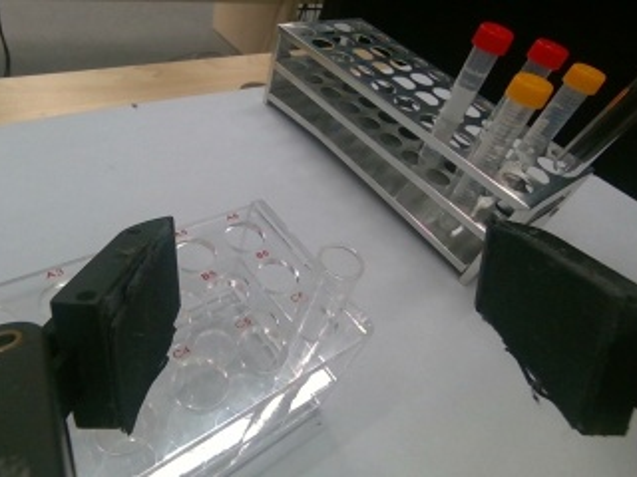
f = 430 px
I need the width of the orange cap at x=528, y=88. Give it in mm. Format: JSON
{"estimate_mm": 20}
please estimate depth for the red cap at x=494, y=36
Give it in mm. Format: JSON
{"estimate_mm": 255}
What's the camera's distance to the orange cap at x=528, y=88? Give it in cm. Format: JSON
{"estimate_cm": 22.8}
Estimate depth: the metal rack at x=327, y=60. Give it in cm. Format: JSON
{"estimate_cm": 32.9}
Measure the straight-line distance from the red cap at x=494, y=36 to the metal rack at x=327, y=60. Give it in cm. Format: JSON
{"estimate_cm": 11.9}
